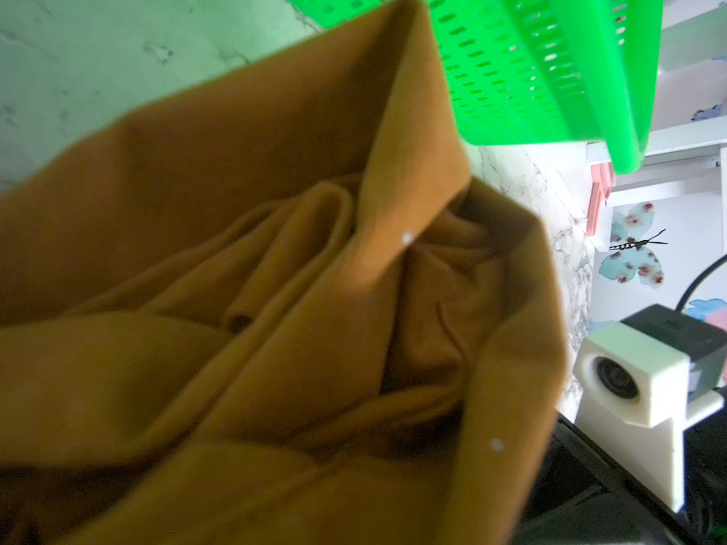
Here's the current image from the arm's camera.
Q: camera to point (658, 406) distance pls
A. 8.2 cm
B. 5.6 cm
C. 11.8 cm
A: C.
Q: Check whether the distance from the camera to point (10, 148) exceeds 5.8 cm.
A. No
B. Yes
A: B.
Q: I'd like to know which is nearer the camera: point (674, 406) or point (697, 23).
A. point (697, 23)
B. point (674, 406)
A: B.
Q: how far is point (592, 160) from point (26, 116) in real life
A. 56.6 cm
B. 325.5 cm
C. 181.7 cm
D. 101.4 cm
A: A.
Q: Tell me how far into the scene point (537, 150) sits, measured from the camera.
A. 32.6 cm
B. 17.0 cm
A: A.
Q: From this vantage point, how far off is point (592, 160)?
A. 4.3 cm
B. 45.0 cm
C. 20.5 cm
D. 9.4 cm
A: B.
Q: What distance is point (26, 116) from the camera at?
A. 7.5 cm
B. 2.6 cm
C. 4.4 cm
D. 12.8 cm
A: A.
